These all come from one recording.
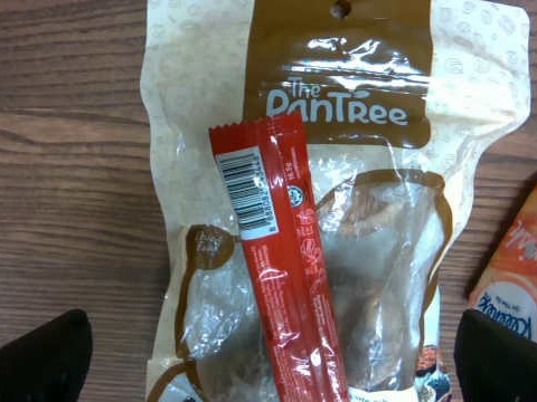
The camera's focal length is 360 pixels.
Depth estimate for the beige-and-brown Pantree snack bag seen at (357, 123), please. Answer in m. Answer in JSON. {"estimate_m": 0.134}
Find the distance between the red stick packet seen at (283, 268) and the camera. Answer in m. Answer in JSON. {"estimate_m": 0.137}
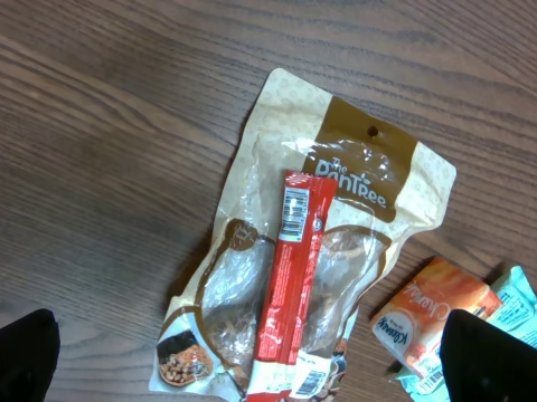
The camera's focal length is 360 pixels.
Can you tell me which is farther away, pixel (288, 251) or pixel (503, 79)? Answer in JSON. {"estimate": "pixel (503, 79)"}
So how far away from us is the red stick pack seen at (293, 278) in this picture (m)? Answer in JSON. {"estimate_m": 0.230}
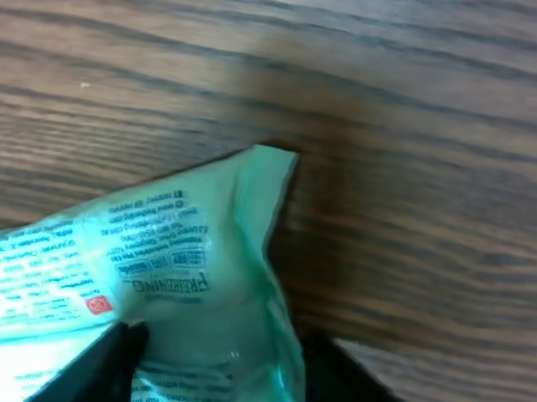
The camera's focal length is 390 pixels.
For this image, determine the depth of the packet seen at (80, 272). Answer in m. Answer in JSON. {"estimate_m": 0.092}
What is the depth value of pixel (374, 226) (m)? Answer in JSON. {"estimate_m": 0.098}
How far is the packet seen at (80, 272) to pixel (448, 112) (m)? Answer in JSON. {"estimate_m": 0.094}
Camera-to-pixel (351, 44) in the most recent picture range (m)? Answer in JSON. {"estimate_m": 0.089}
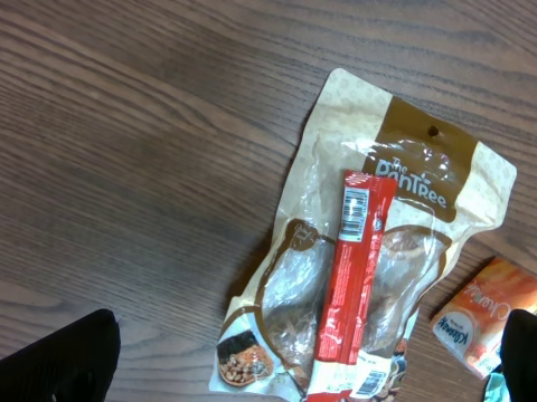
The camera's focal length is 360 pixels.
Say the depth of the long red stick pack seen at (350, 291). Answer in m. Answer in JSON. {"estimate_m": 0.226}
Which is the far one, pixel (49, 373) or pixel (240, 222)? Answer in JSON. {"estimate": "pixel (240, 222)"}
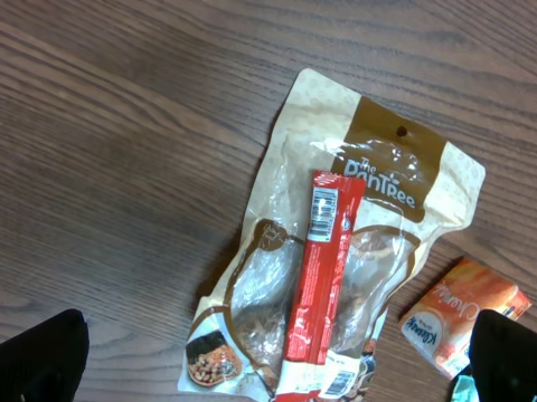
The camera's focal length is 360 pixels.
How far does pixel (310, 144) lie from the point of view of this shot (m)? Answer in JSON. {"estimate_m": 0.228}
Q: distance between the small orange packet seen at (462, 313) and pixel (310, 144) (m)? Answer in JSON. {"estimate_m": 0.153}
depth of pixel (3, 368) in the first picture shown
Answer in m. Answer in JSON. {"estimate_m": 0.065}
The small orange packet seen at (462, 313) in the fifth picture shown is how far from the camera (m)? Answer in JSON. {"estimate_m": 0.242}
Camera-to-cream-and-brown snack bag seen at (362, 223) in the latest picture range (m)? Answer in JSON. {"estimate_m": 0.232}
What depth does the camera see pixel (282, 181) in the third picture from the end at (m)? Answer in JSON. {"estimate_m": 0.096}
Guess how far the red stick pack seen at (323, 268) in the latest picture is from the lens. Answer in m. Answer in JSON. {"estimate_m": 0.227}
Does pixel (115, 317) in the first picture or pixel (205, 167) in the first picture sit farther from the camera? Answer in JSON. {"estimate": "pixel (115, 317) in the first picture"}
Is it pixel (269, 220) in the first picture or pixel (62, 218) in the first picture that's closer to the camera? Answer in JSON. {"estimate": "pixel (269, 220) in the first picture"}
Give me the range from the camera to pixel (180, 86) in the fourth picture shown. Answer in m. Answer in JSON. {"estimate_m": 0.232}
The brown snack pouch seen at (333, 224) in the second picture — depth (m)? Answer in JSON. {"estimate_m": 0.237}
